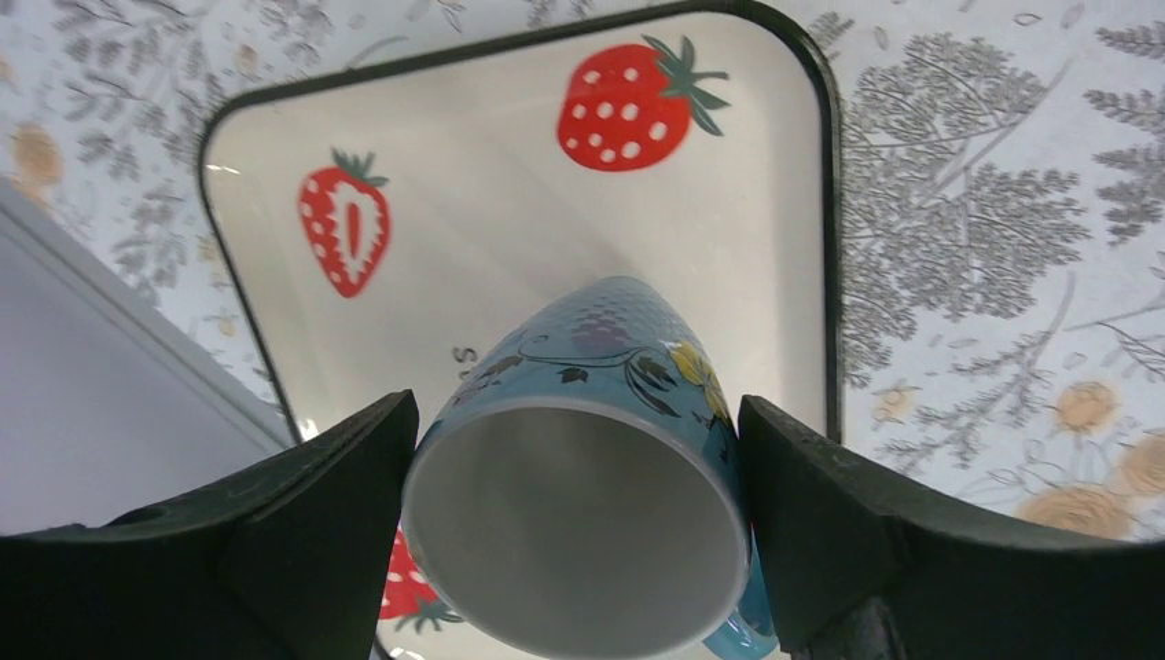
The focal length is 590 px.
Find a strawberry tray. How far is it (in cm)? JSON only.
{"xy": [434, 186], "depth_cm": 24.8}
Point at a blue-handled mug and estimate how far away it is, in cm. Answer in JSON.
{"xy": [576, 521], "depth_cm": 19.1}
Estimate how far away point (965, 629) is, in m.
0.061
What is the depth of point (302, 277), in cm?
28.1
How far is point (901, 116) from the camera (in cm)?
20.3
